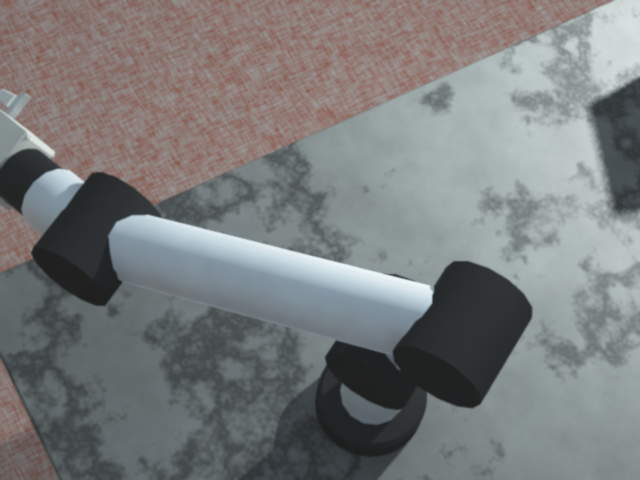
When you look at this photo, can you tell me which of the two, the point at [453, 145] or the point at [128, 150], is positioned farther away from the camera that took it?
1: the point at [128, 150]
2: the point at [453, 145]
Answer:
1
what depth is the point at [609, 86] at
1: 3.51 m
2: 1.02 m
3: 1.54 m
4: 2.32 m
Answer:
3
Depth estimate for the point at [579, 280], please.
1: 2.34 m
2: 1.44 m
Answer:
2
So how far away from us is the point at [11, 223] in this picture?
1: 1.31 m
2: 4.44 m
3: 0.71 m
4: 2.41 m
Answer:
4
